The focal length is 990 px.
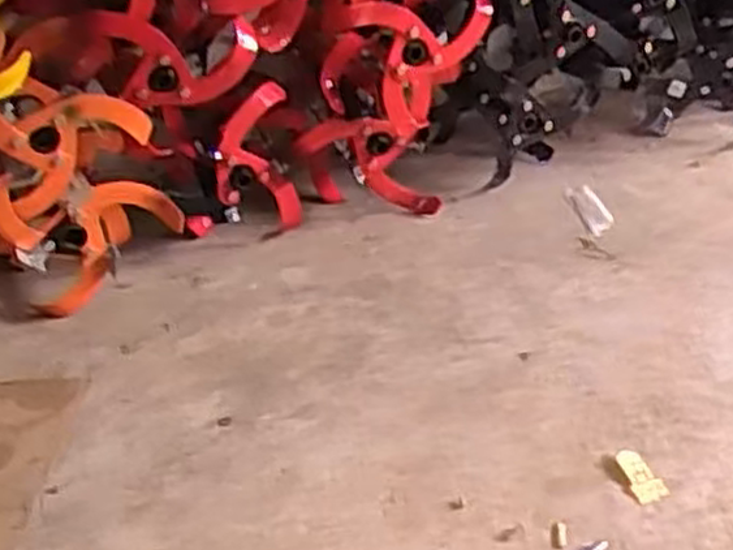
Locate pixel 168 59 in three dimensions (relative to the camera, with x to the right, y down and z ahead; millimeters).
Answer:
(-334, -364, 1678)

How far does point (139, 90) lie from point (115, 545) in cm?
78.4

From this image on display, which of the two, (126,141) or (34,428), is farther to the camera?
(126,141)

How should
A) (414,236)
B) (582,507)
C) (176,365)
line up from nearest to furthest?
1. (582,507)
2. (176,365)
3. (414,236)

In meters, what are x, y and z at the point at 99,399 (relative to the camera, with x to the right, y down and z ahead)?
(-0.412, 0.192, 1.545)

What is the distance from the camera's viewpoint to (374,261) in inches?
68.87

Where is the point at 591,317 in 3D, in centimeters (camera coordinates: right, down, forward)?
(35.0, 6.6, 152.3)

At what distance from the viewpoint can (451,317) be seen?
1.58m

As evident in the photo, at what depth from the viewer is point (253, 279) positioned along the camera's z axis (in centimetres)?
178.7

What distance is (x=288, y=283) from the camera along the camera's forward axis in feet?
5.74

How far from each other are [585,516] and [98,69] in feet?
3.58

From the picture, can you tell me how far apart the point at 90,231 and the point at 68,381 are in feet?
0.87

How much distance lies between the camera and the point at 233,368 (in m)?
1.58

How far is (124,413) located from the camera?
4.988ft

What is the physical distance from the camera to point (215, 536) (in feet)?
4.25

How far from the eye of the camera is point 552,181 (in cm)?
186.1

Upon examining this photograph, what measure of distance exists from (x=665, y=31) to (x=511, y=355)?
0.70 m

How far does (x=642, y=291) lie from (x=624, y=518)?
43.9 centimetres

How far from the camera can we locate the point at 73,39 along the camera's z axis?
1.68m

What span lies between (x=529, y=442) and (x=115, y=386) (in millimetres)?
660

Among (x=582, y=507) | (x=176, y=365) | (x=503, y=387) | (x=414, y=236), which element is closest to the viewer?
(x=582, y=507)

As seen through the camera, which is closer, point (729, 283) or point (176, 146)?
point (729, 283)

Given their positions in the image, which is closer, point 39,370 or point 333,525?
point 333,525
